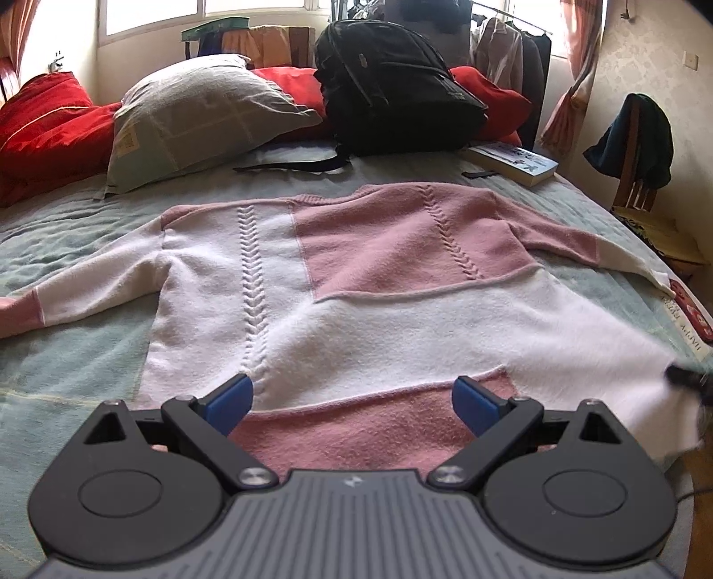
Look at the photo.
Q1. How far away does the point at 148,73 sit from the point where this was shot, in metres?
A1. roughly 1.559 m

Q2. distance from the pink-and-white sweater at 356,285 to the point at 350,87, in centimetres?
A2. roughly 46.2 cm

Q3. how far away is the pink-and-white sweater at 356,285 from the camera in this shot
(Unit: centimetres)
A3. roughly 30.1 cm

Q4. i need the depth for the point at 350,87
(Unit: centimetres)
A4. roughly 54.3 cm

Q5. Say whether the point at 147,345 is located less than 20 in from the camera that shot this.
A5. yes

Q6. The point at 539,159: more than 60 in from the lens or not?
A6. no

